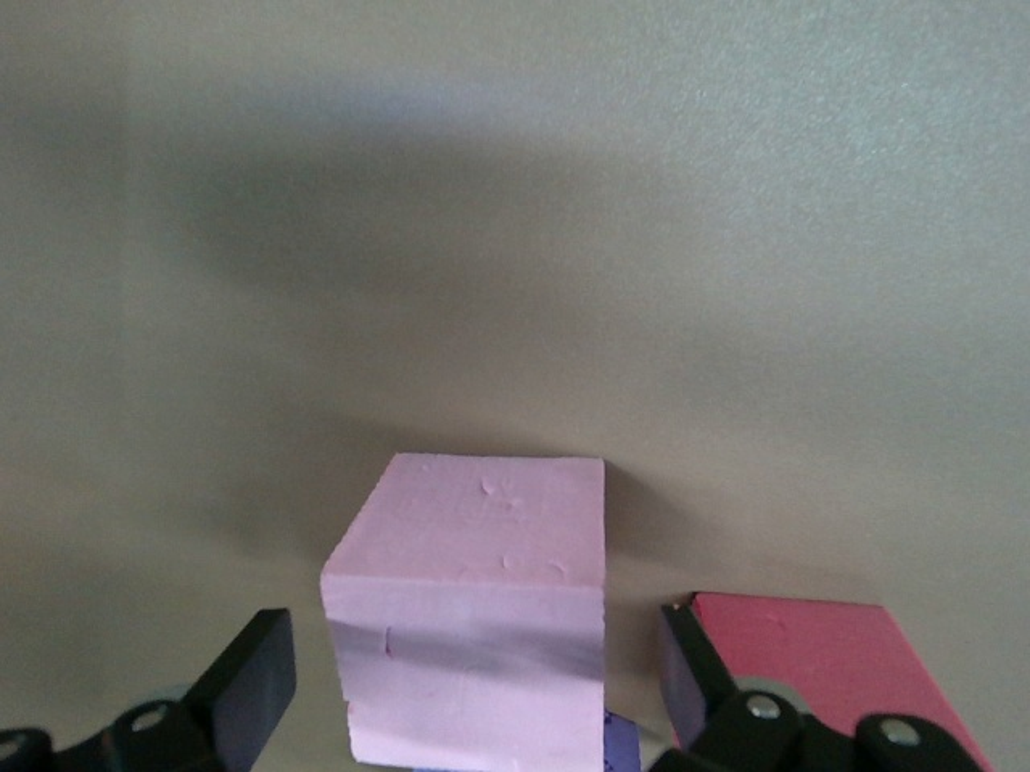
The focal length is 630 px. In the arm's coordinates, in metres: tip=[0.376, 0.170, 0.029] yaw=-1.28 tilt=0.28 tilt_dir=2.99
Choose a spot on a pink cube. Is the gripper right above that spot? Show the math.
Pink cube: at (472, 603)
Going straight down, the gripper lands at: (477, 615)
Gap right in the image ≈ 0.003 m
Gap up in the image ≈ 0.024 m
Image right, in the arm's axes = (cos(yaw), sin(yaw)) = (cos(-1.28), sin(-1.28)) = (0.287, -0.958)
Image up, in the arm's axes = (-sin(yaw), cos(yaw)) = (0.958, 0.287)
Move = gap right × image right + gap up × image up = 0.003 × (0.287, -0.958) + 0.024 × (0.958, 0.287) = (0.024, 0.004) m
Target = tip + move = (0.376, 0.170) + (0.024, 0.004) = (0.400, 0.174) m
Length of the move = √(0.024² + 0.004²) = 0.024 m
Lined up (within 0.02 m)? 0.024 ≥ 0.02, so no
